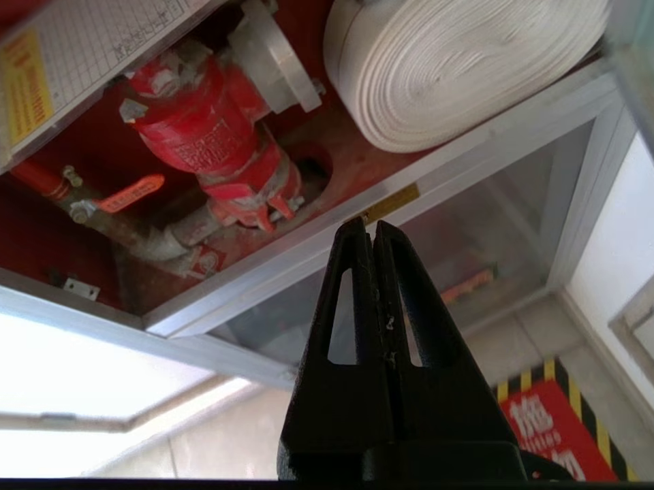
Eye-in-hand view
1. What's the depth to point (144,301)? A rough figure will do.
55 centimeters
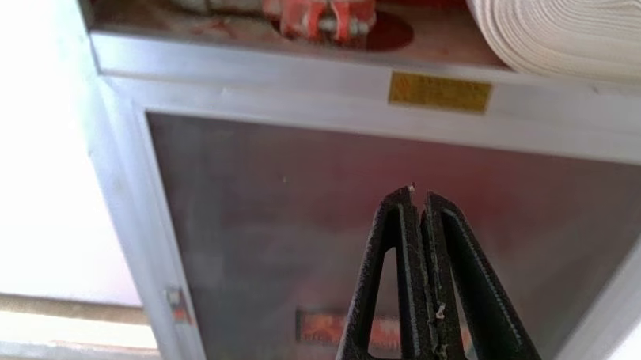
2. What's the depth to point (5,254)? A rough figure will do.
109 centimeters
